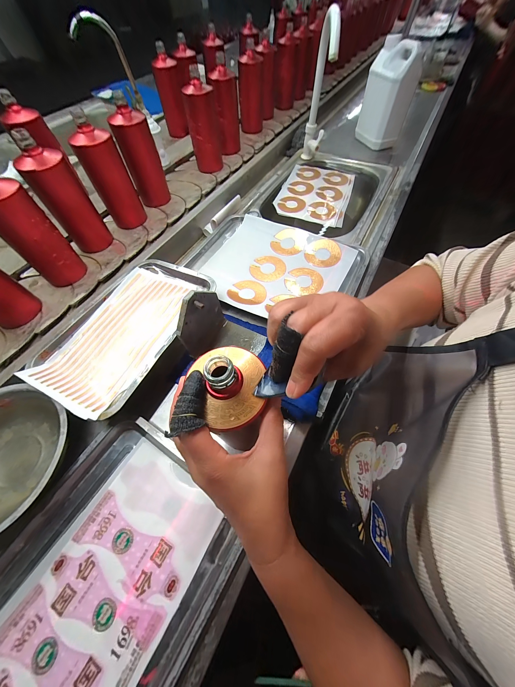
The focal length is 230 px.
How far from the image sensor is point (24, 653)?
0.249 m

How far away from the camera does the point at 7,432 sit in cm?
36.4

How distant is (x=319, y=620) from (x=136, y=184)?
888mm

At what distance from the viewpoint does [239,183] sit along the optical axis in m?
0.692

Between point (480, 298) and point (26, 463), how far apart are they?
647mm

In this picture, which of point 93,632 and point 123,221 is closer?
point 93,632

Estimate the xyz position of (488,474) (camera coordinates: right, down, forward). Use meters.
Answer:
(0.160, 0.090, 0.157)

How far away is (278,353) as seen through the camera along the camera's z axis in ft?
0.569

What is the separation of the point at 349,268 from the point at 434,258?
21.2 centimetres

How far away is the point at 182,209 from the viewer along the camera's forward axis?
0.628 meters

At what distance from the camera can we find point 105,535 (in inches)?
11.68

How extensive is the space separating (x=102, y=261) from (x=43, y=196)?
142 millimetres

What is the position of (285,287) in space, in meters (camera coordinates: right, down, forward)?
(0.062, -0.124, 0.506)

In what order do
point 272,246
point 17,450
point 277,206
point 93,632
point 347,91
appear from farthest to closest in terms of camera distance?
point 347,91 → point 277,206 → point 272,246 → point 17,450 → point 93,632

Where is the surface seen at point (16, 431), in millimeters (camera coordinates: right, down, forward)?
(-388, 142, 364)

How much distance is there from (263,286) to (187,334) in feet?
0.739

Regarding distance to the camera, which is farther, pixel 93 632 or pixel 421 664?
pixel 93 632

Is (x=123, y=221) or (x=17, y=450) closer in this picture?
(x=17, y=450)

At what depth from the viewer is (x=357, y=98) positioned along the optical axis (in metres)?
1.195

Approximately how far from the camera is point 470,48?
1417 mm

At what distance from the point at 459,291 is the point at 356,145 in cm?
89.9

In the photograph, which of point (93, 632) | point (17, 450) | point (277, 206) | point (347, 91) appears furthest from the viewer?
point (347, 91)

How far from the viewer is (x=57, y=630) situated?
257 mm
